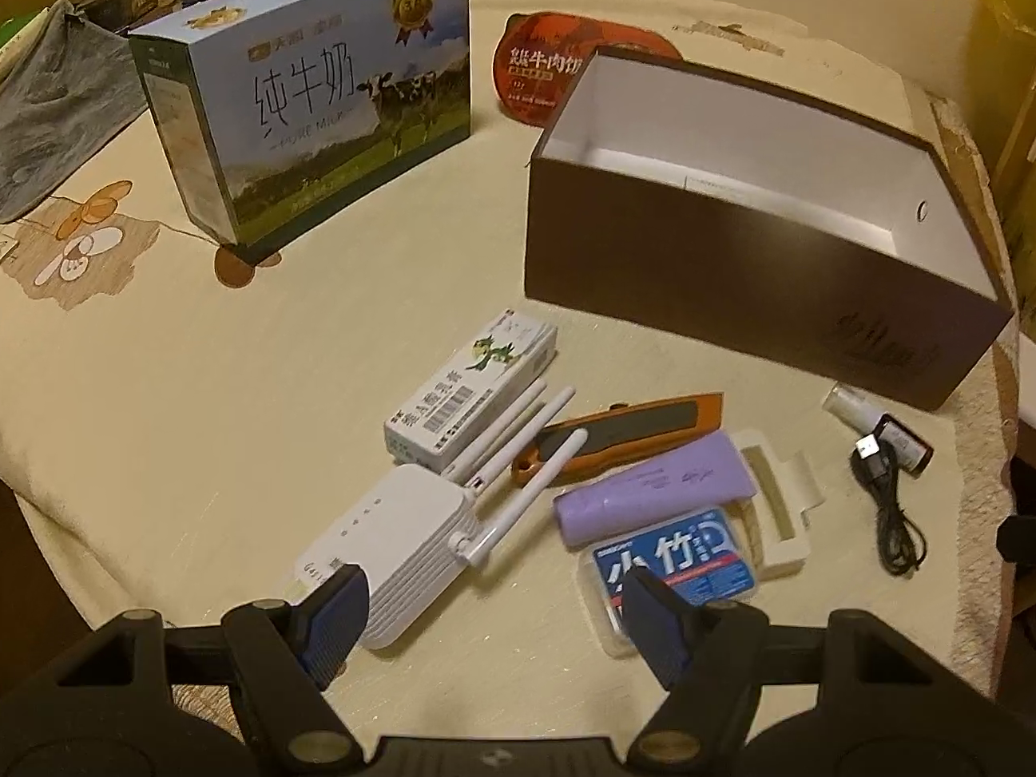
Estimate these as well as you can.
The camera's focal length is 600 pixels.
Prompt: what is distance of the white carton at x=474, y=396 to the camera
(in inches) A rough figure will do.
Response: 13 inches or so.

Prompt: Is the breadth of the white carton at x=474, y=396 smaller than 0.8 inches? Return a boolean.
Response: False

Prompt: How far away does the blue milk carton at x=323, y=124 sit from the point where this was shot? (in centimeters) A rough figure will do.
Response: Approximately 41 centimeters.

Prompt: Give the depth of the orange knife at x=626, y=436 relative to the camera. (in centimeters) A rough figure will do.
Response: Maybe 34 centimeters.

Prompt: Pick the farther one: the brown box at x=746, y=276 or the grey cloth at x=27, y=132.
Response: That's the grey cloth.

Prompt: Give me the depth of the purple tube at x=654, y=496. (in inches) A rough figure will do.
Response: I'd say 12 inches.

